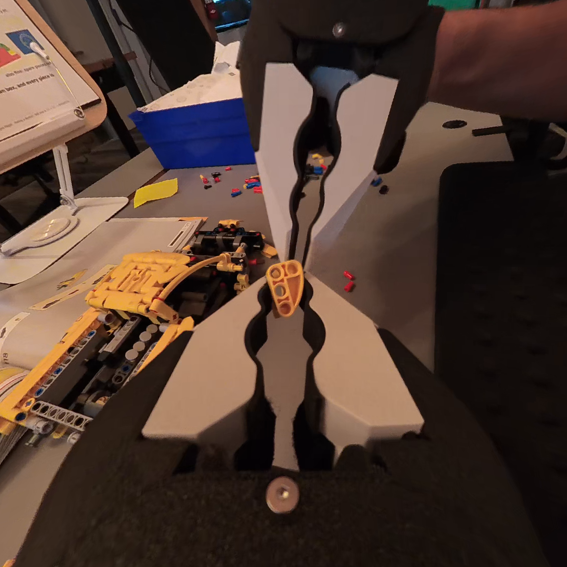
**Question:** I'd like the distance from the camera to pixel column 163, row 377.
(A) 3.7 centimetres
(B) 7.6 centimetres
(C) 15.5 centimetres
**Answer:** B

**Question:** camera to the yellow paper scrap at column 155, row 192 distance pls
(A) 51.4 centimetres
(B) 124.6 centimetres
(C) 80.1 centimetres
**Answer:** A

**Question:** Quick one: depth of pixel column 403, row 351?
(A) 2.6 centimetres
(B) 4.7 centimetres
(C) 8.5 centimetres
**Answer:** C

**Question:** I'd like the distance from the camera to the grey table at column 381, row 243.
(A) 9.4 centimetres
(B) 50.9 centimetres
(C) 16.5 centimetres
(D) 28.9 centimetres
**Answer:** D

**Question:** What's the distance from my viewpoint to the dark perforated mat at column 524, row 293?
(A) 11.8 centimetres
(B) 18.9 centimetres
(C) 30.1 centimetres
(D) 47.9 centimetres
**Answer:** B

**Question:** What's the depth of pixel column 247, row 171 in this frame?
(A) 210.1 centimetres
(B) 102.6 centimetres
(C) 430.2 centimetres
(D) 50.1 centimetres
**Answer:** D

